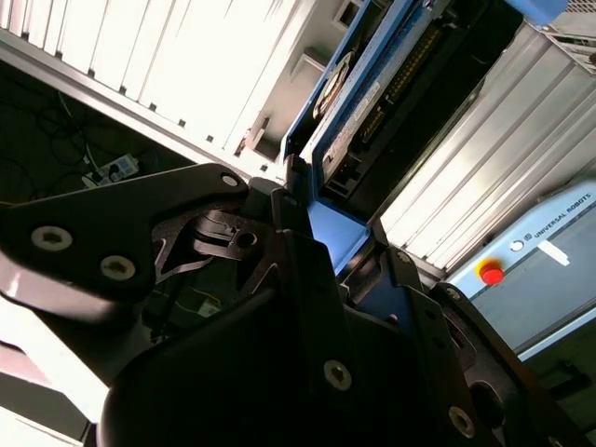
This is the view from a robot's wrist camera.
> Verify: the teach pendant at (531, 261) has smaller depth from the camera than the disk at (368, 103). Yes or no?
No.
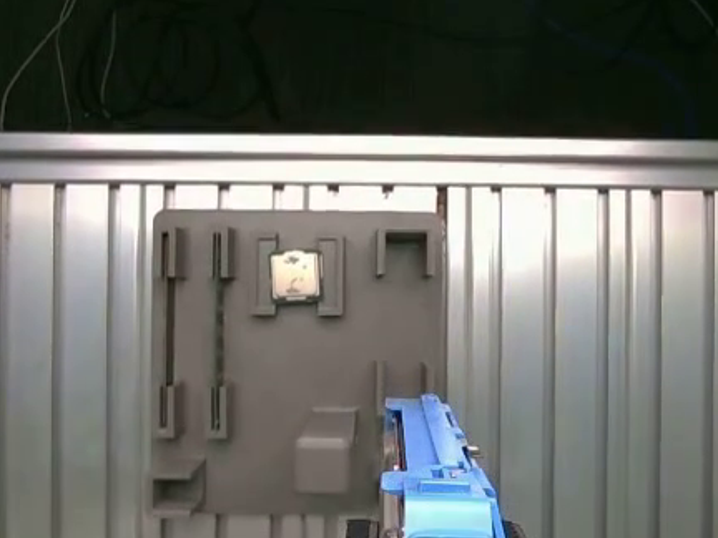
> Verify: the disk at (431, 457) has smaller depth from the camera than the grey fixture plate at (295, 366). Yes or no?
Yes.
